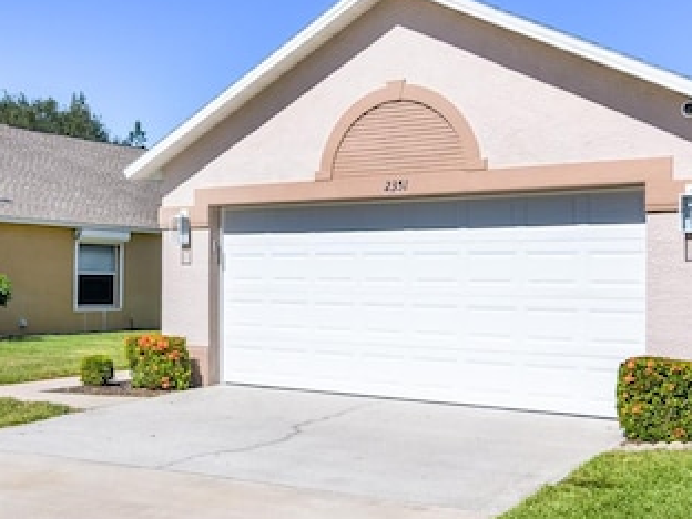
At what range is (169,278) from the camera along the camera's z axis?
1354 centimetres

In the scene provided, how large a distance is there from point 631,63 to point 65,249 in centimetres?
1773

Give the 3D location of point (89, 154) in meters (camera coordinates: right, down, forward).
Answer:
(-8.32, -3.42, 28.88)

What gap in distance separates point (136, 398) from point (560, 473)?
6.32 meters

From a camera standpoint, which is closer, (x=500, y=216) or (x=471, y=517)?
(x=471, y=517)

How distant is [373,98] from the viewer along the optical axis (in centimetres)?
1198

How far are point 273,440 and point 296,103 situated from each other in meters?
5.21

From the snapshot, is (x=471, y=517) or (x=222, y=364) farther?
(x=222, y=364)

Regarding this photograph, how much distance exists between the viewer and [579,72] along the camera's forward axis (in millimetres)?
10565

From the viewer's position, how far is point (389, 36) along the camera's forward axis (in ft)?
39.0

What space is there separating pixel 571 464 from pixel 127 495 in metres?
3.96

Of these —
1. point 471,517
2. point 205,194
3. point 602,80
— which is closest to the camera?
point 471,517

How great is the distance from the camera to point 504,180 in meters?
10.9

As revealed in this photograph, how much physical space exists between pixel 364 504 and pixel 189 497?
1.38 meters

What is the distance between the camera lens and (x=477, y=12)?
36.1ft

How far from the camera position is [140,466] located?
26.6ft

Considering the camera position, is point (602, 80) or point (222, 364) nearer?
point (602, 80)

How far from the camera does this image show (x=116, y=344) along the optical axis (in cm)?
2076

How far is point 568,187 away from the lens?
10629 millimetres

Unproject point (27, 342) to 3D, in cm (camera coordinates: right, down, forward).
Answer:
(-751, 196, 2086)

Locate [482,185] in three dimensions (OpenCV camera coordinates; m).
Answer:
(1.65, -0.91, 11.10)

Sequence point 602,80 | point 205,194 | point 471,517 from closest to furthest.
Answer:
1. point 471,517
2. point 602,80
3. point 205,194

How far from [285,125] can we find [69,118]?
53.0 m
